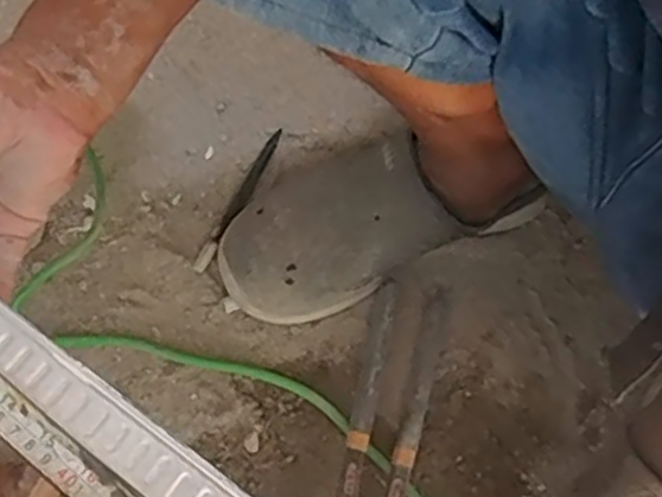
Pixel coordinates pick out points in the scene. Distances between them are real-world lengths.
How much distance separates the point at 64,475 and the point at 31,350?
6.0 centimetres

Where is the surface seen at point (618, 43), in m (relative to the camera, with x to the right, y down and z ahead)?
(0.119, -0.085, 0.345)

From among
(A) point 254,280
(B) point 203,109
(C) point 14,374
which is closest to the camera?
(C) point 14,374

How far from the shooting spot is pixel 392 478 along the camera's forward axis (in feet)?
1.679

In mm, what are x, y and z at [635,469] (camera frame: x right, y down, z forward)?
(170, 124, 469)

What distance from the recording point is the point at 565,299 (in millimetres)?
590

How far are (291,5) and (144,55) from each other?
13.9cm

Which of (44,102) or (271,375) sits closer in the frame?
(44,102)

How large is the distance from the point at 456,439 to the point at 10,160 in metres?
0.332

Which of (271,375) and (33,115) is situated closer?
(33,115)

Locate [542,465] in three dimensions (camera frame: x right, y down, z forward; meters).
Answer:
(0.138, 0.142, 0.540)

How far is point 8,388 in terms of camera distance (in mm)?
360

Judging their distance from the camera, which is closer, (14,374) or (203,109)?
(14,374)

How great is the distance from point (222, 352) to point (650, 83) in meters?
0.312

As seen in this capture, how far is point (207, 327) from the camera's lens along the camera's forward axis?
0.547 m

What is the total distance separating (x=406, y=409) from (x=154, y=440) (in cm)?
21.4

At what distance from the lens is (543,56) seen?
346 millimetres

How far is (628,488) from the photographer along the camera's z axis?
46.9cm

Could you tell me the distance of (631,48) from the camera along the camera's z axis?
1.148 ft

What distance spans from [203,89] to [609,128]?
13.50 inches

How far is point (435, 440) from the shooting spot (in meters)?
0.537

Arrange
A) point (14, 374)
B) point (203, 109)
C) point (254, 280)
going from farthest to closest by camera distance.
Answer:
point (203, 109)
point (254, 280)
point (14, 374)

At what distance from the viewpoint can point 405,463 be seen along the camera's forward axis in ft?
1.688
